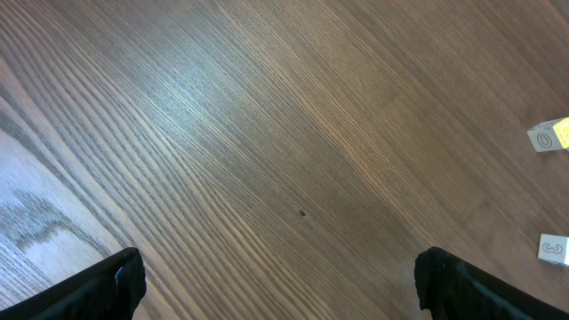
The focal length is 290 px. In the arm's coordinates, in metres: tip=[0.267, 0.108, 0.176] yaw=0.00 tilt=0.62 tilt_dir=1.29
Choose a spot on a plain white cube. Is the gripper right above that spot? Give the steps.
Plain white cube: pixel (552, 253)
Spot straight below the gripper: (245, 220)
Error right in the image ≈ 0.355 m
Error up in the image ≈ -0.038 m
Image right, in the arm's axes = (cos(yaw), sin(yaw)) = (cos(0.00), sin(0.00)) = (1.000, 0.000)
Image up, in the arm's axes = (-sin(yaw), cos(yaw)) = (0.000, 1.000)
Move = error right * image right + error up * image up = 0.355 * (1.000, 0.000) + (-0.038) * (0.000, 1.000) = (0.355, -0.038) m
Goal = tip + move = (0.267, 0.108) + (0.355, -0.038) = (0.622, 0.070) m
Length of the move = sqrt(0.355^2 + (-0.038)^2) = 0.357 m
Lined up (within 0.02 m)? 0.357 >= 0.02, so no
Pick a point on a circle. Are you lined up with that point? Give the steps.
Circle: pixel (544, 140)
Spot straight below the gripper: (245, 220)
Error right in the image ≈ 0.359 m
Error up in the image ≈ 0.096 m
Image right, in the arm's axes = (cos(yaw), sin(yaw)) = (cos(0.00), sin(0.00)) = (1.000, 0.000)
Image up, in the arm's axes = (-sin(yaw), cos(yaw)) = (0.000, 1.000)
Move = error right * image right + error up * image up = 0.359 * (1.000, 0.000) + 0.096 * (0.000, 1.000) = (0.359, 0.096) m
Goal = tip + move = (0.267, 0.108) + (0.359, 0.096) = (0.626, 0.204) m
Length of the move = sqrt(0.359^2 + 0.096^2) = 0.372 m
Lined up (within 0.02 m)? 0.372 >= 0.02, so no
